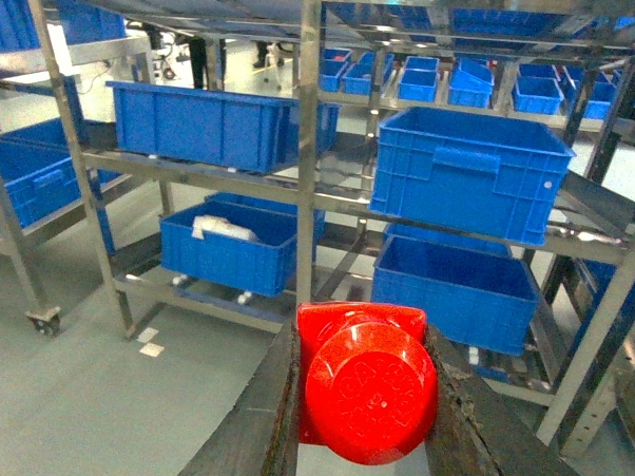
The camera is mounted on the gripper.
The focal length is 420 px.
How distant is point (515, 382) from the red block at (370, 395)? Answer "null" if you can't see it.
44 in
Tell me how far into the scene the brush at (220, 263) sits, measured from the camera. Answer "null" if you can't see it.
null
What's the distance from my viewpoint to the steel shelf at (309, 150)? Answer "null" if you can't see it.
35 in
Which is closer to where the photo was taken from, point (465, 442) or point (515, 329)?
Point (465, 442)
